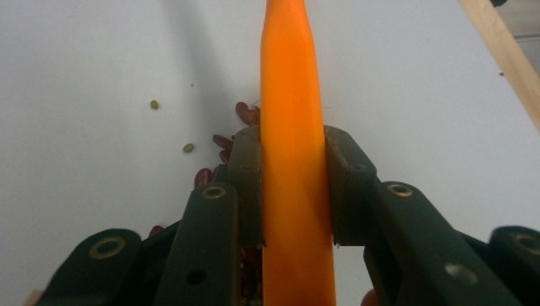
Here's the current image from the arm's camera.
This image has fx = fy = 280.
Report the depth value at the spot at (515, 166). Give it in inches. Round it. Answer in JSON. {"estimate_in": 9}
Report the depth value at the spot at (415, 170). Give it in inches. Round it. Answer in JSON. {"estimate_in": 8}
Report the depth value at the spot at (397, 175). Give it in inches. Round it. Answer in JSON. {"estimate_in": 7}
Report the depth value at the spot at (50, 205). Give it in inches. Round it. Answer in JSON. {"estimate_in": 5}
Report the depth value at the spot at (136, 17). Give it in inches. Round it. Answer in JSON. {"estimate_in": 7}
